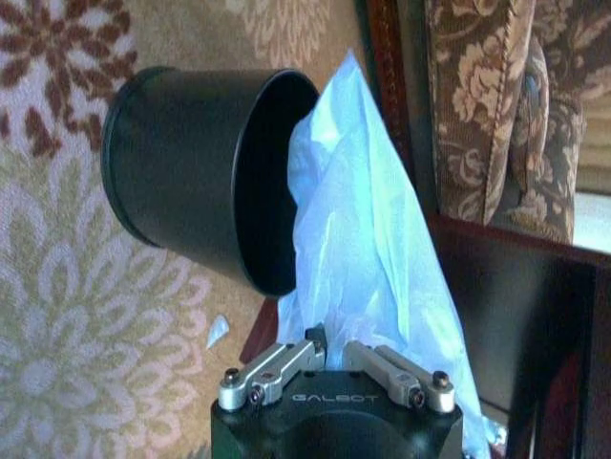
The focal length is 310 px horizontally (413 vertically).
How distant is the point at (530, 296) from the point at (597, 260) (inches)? Close to 5.2 inches.
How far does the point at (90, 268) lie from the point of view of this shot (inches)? The camera is 17.7 inches from the point at (90, 268).
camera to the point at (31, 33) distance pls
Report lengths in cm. Estimated at 35.9 centimetres.
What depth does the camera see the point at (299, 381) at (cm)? 14.8 centimetres or so.
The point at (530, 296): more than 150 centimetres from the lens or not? no
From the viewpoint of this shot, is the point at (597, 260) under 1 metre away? yes
